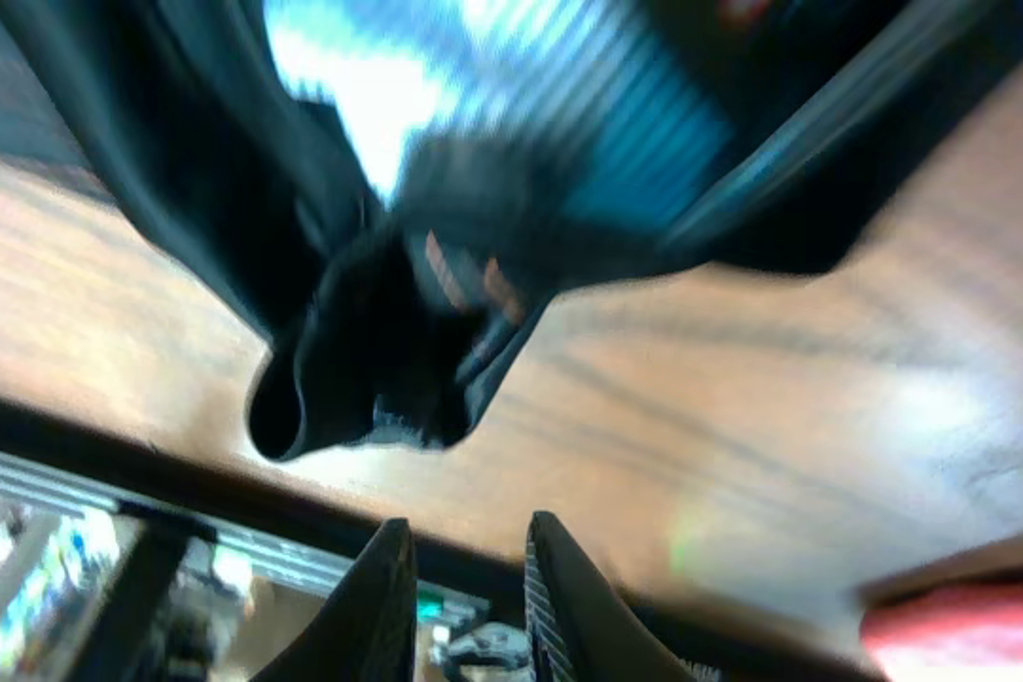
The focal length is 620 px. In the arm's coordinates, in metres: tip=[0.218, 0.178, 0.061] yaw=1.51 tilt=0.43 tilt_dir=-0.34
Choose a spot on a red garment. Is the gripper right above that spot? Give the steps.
Red garment: pixel (978, 631)
Where the gripper would land: (509, 242)
Offset right in the image ≈ 0.188 m
Offset up in the image ≈ -0.152 m
Image right, in the arm's axes = (cos(yaw), sin(yaw)) = (cos(1.51), sin(1.51)) = (0.061, 0.998)
Image up, in the arm's axes = (-sin(yaw), cos(yaw)) = (-0.998, 0.061)
Move = offset right × image right + offset up × image up = 0.188 × (0.061, 0.998) + (-0.152) × (-0.998, 0.061) = (0.163, 0.178) m
Target = tip + move = (0.218, 0.178) + (0.163, 0.178) = (0.381, 0.356) m
Length of the move = √(0.163² + 0.178²) = 0.241 m
Lined up (within 0.02 m)? 0.241 ≥ 0.02, so no
